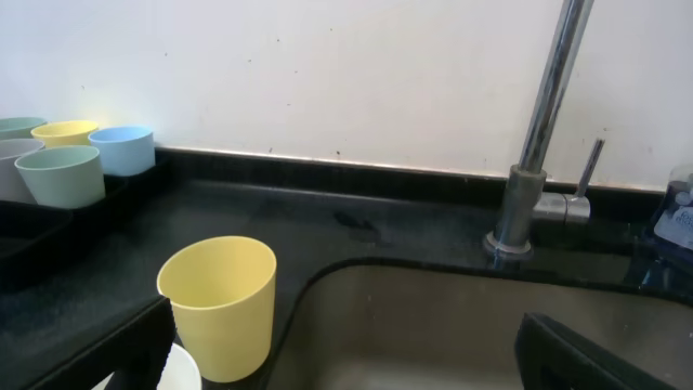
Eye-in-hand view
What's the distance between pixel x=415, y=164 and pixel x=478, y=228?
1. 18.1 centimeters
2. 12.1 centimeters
2
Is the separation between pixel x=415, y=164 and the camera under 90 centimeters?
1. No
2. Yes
2
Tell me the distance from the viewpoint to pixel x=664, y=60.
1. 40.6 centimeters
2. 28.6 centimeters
1
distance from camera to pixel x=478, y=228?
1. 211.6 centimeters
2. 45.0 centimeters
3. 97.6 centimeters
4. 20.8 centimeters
2
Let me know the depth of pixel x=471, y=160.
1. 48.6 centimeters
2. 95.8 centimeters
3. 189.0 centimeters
1
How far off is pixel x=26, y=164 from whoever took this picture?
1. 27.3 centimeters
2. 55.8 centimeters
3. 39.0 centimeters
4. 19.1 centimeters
3
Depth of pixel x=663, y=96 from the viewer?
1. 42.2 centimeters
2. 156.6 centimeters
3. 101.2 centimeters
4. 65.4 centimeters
1
